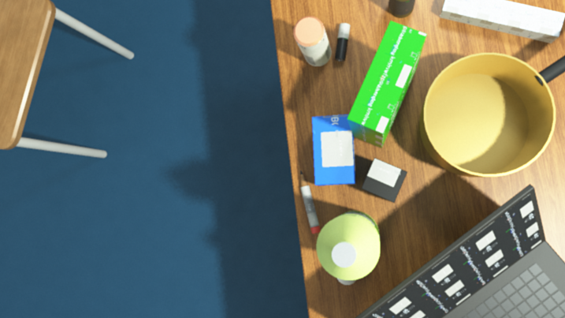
straight-line distance the spot at pixel column 347, row 147 to the battery at column 342, row 42 ... 8.3 in
the marker at column 309, row 205 distance from viewpoint ... 34.6 in
farther object (the battery at column 342, row 42 | the spot at pixel column 429, row 279) ... the battery at column 342, row 42
3D dist the marker at column 309, row 205 to the spot at pixel column 161, row 31 ... 44.9 in
the spot at pixel column 161, row 31 distance from viewpoint ... 68.5 in
